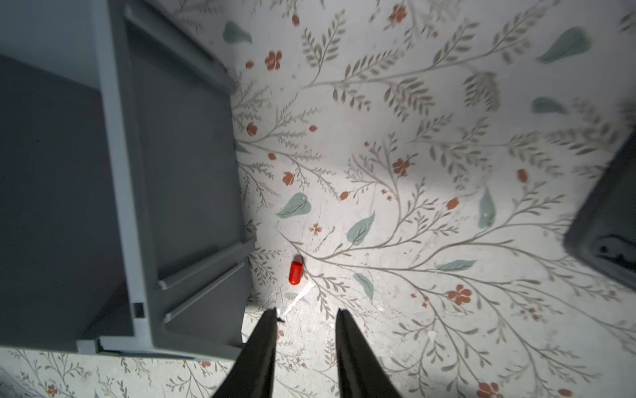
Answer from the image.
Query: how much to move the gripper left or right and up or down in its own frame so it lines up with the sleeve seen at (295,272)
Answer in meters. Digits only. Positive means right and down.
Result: -0.013, 0.057
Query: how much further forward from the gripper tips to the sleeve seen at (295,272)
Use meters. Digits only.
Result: 0.086
